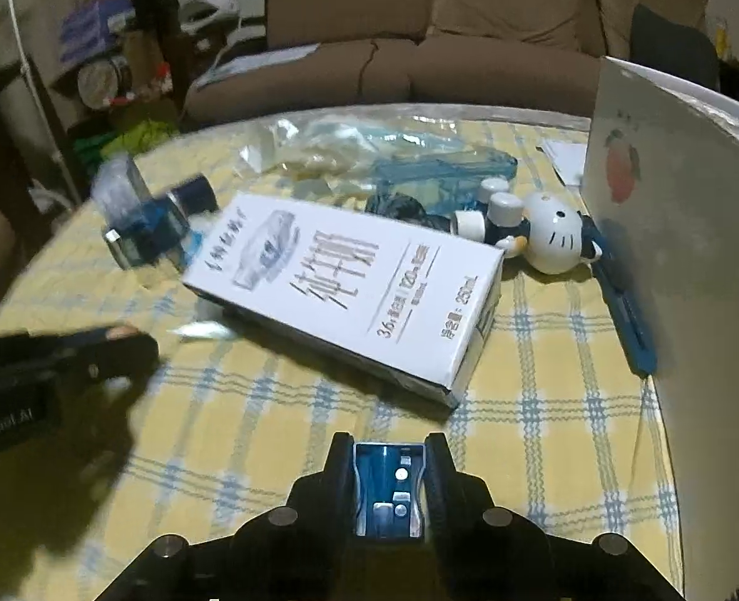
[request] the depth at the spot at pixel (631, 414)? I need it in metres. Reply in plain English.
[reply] In camera coordinates, the spot at pixel (631, 414) has a depth of 0.127 m.
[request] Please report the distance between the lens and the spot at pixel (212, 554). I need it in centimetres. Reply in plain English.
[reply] The spot at pixel (212, 554) appears at a camera distance of 6.4 cm.
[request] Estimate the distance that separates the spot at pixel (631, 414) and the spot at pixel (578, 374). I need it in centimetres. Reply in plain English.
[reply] Taking depth into account, the spot at pixel (631, 414) and the spot at pixel (578, 374) are 3.0 cm apart.
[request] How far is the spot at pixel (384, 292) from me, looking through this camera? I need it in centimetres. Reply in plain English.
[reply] The spot at pixel (384, 292) has a depth from the camera of 13.3 cm.
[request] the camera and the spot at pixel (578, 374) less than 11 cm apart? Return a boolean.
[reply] False
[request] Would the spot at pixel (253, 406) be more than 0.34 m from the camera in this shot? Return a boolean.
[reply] False
